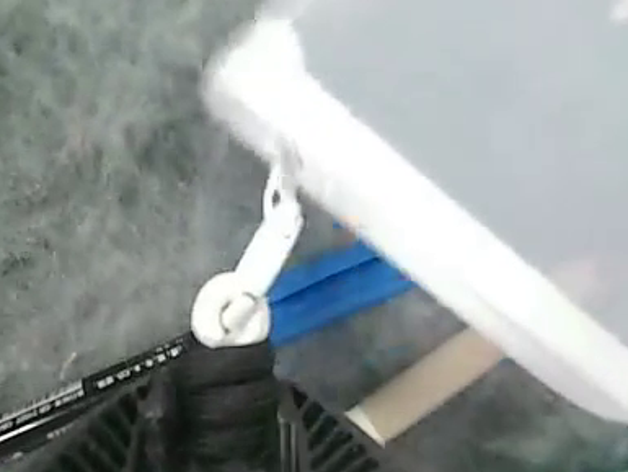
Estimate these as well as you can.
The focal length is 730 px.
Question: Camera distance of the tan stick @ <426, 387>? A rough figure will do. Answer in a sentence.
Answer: Its depth is about 7 inches.

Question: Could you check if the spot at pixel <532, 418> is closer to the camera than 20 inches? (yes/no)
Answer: yes

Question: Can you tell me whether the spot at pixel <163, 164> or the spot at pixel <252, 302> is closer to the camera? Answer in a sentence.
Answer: The spot at pixel <252, 302> sits closer.

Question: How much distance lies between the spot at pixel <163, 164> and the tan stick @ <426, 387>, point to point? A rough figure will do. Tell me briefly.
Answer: ~3 inches

